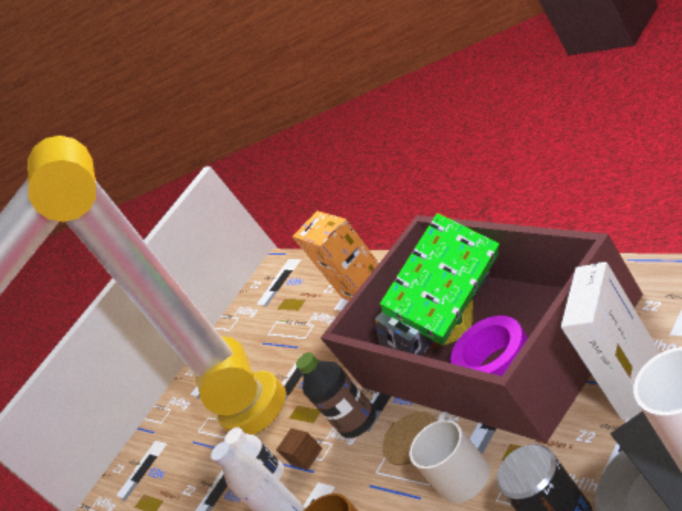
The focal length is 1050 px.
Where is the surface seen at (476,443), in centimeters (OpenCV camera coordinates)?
(18.3, 25.4, 140.4)

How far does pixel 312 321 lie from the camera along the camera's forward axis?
1.848 meters

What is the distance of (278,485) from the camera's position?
4.766 feet

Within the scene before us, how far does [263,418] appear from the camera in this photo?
5.528ft

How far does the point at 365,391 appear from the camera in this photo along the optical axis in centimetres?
162.1

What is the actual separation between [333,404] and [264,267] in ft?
2.019

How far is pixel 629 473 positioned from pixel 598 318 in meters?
0.190

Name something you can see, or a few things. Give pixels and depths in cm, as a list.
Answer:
- box (336,252): 171.1 cm
- bottle (336,395): 151.0 cm
- mug (458,469): 131.1 cm

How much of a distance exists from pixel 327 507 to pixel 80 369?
676mm

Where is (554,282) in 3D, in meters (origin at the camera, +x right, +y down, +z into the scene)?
(0.314, 0.041, 1.531)

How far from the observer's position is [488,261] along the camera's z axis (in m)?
1.494

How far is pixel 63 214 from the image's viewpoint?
1463mm

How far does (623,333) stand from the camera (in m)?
1.241

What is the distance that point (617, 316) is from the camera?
123.5 centimetres

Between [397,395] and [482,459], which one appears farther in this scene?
[397,395]

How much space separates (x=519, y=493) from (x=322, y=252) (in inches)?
26.02
